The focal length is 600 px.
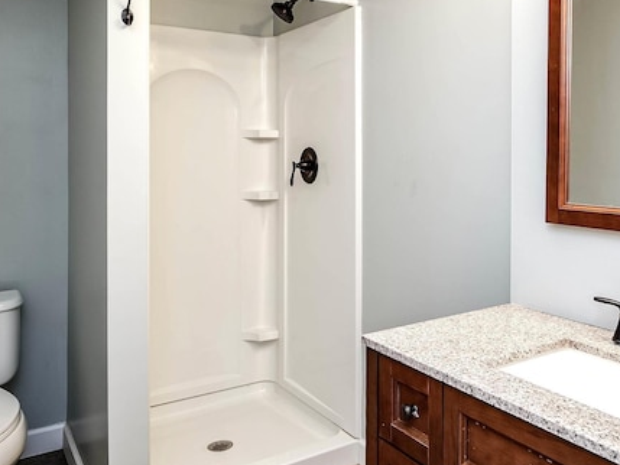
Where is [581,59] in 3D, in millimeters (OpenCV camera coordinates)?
(712, -453, 1534)

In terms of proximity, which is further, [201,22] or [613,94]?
[201,22]

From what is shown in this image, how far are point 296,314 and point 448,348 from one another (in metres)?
1.75

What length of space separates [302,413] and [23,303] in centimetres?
139

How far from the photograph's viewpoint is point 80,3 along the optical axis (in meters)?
2.39

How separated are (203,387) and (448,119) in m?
1.95

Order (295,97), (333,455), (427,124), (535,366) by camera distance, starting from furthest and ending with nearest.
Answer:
(295,97) → (333,455) → (427,124) → (535,366)

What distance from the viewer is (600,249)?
1513 millimetres

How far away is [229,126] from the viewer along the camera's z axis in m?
3.15

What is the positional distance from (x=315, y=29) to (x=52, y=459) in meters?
2.29

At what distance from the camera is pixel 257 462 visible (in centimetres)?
242

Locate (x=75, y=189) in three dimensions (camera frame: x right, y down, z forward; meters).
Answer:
(-0.97, -0.18, 2.58)

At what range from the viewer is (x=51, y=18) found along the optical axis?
2.74 m

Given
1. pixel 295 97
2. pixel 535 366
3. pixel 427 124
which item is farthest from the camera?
pixel 295 97

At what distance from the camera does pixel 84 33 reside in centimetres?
231

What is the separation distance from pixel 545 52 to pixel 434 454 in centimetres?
112

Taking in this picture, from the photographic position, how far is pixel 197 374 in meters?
3.15

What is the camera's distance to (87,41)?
2258mm

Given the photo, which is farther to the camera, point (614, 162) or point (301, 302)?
point (301, 302)

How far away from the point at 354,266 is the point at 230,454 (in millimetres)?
1019

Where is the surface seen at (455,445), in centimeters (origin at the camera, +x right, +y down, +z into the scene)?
(30, 44, 121)

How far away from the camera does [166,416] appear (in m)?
3.03

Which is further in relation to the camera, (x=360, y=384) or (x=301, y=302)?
(x=301, y=302)
